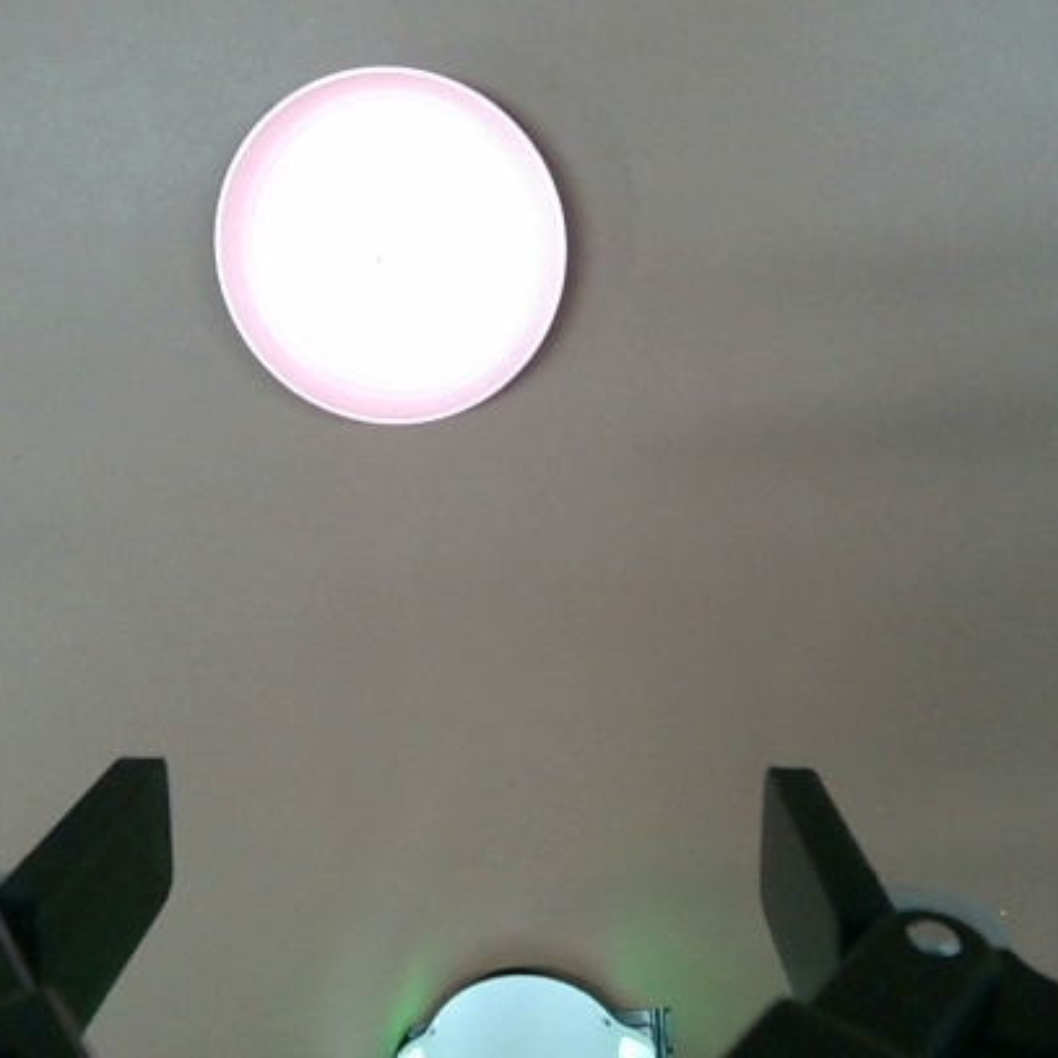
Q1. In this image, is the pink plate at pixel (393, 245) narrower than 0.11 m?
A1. No.

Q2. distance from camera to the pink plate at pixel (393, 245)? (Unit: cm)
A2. The camera is 58.1 cm from the pink plate at pixel (393, 245).

